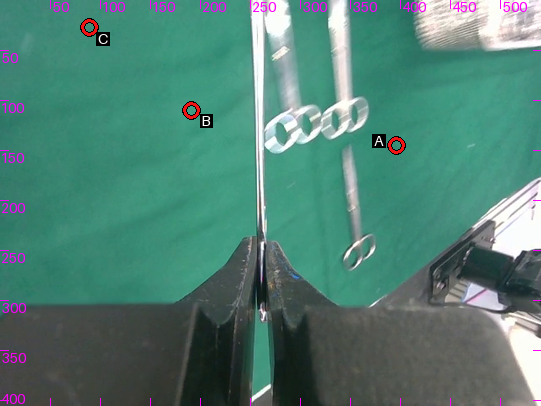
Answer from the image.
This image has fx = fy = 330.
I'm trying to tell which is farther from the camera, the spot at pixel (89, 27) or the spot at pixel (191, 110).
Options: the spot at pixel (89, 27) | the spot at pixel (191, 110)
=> the spot at pixel (191, 110)
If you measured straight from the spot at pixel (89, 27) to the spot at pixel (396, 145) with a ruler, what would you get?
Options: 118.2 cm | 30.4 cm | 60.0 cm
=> 30.4 cm
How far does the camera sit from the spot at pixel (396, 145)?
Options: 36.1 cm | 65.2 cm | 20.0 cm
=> 36.1 cm
